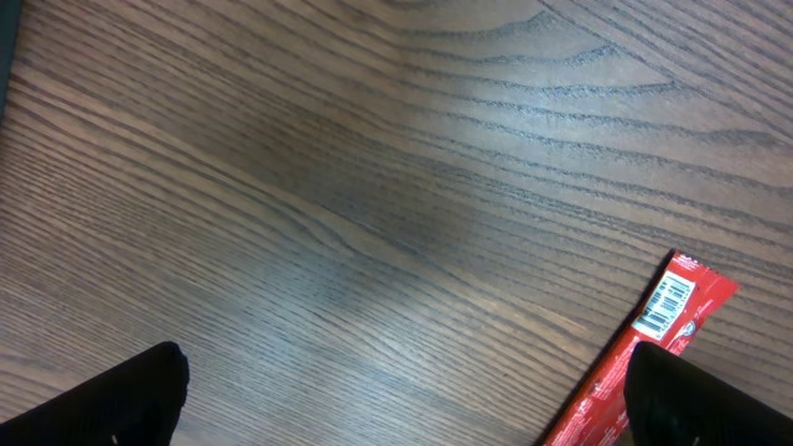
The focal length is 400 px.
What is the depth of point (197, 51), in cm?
18.0
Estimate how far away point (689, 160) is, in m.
0.183
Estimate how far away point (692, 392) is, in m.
0.070
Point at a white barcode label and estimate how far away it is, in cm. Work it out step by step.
Pixel: (670, 296)
Opposite edges: (647, 333), (682, 278)
Size in pixels = √((682 − 647)² + (333 − 278)²) = 65 px
True size ≈ 3.3 cm
Depth = focal length × true size ÷ size in pixels = 400 × 3.3 ÷ 65 = 20.3 cm
